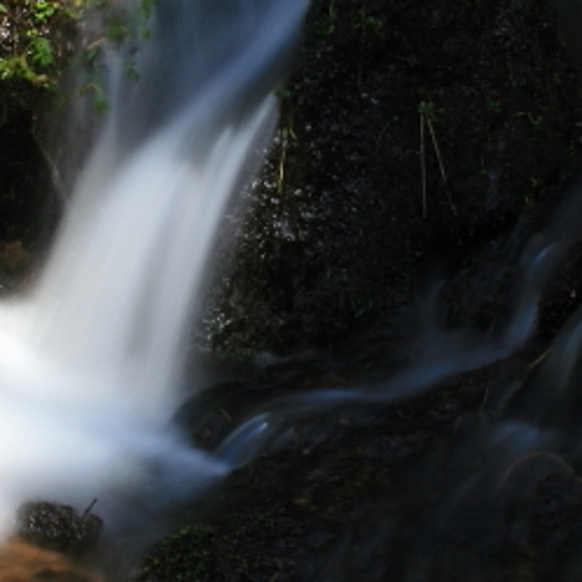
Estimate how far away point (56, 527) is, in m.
4.789
